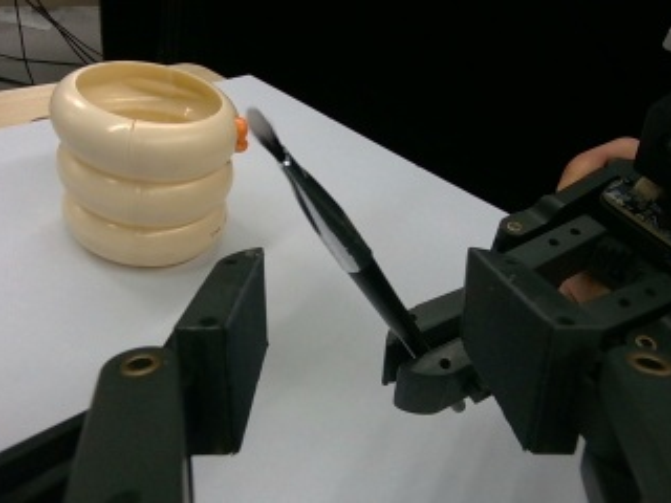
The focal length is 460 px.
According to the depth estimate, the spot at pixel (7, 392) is 8.1 in from the camera.
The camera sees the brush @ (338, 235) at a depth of 3.3 in.
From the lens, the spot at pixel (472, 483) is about 9.4 in away.
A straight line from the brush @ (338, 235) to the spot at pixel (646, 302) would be 4.2 in long.
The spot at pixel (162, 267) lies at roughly 11.5 in from the camera.
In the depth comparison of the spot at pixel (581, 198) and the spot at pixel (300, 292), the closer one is the spot at pixel (581, 198).
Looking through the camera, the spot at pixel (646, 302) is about 5.3 in away.
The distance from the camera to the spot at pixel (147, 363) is 2.8 in.
